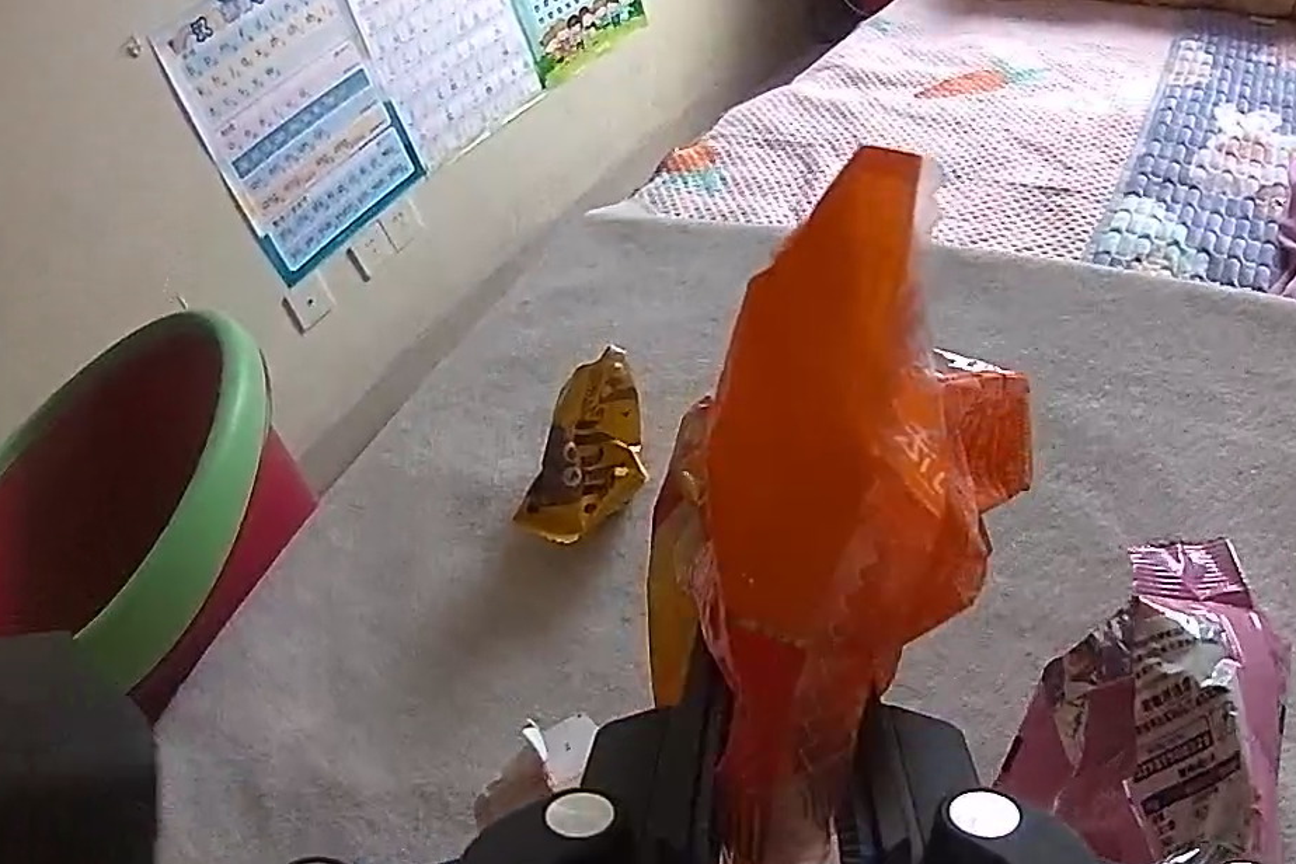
Lengthwise, the yellow-brown wrapper located at 594,453 comes in at around 0.06 m.
To fit around the yellow-brown wrapper located at 594,453, the fingers should spread 0.03 m.
From the viewpoint of this photo, the orange wrapper located at 826,491 is 0.08 m away.
The depth of the yellow-brown wrapper located at 594,453 is 0.28 m.
